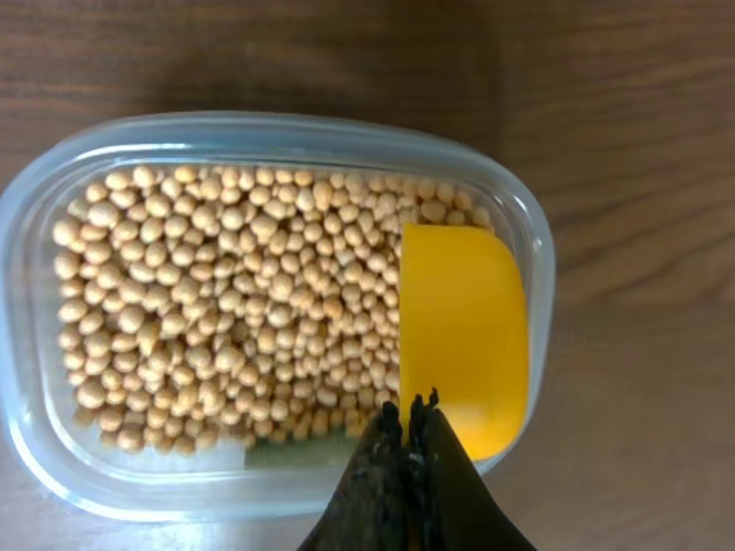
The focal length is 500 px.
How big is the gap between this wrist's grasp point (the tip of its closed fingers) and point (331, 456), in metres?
0.086

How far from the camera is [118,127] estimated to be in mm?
130

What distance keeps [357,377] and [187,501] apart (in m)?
0.066

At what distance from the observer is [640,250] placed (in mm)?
245

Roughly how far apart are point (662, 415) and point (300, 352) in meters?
0.224

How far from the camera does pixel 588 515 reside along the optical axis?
283 mm

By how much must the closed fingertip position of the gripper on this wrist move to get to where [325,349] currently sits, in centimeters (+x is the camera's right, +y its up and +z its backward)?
(-1.9, 0.9, -7.7)

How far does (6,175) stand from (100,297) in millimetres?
80

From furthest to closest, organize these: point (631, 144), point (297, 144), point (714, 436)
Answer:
1. point (714, 436)
2. point (631, 144)
3. point (297, 144)

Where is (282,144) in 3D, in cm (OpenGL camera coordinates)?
(-2.3, 3.6, -13.8)

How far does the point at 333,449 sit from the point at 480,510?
123mm

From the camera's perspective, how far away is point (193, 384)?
0.162 m

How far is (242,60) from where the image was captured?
19.1 centimetres

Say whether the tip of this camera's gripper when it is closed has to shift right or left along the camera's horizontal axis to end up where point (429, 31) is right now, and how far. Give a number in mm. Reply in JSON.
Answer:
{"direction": "right", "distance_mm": 21}

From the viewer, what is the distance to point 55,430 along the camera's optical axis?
0.149 metres

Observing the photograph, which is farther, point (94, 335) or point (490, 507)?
point (94, 335)

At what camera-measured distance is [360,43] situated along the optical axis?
0.197m

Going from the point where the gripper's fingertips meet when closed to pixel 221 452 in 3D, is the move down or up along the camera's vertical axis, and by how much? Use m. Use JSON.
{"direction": "down", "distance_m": 0.025}

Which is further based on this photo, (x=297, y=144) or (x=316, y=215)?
(x=316, y=215)

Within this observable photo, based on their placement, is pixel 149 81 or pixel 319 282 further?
pixel 149 81

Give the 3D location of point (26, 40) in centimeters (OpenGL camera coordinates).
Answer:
(-11.9, 8.2, -17.8)

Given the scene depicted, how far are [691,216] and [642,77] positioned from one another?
7.7cm

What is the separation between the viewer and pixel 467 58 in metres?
0.206

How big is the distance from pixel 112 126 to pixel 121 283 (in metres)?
0.045

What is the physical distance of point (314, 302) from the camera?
165mm

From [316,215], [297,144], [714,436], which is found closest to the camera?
[297,144]

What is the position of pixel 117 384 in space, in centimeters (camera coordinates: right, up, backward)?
(-7.5, -3.3, -15.4)
